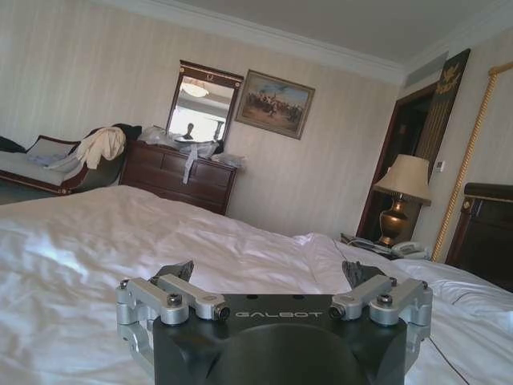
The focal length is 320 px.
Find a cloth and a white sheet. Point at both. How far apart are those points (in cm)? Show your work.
Cloth: pixel (106, 143), depth ~ 298.1 cm
White sheet: pixel (68, 248), depth ~ 78.4 cm
Offset in the image plane ~ 112.0 cm
Depth offset = 298.1 - 78.4 = 219.7 cm
Straight-line distance = sqrt(offset in the image plane**2 + depth offset**2) = sqrt(112.0**2 + 219.7**2) = 246.6 cm
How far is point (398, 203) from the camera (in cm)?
246.0
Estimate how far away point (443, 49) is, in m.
2.86
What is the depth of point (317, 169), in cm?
377.2
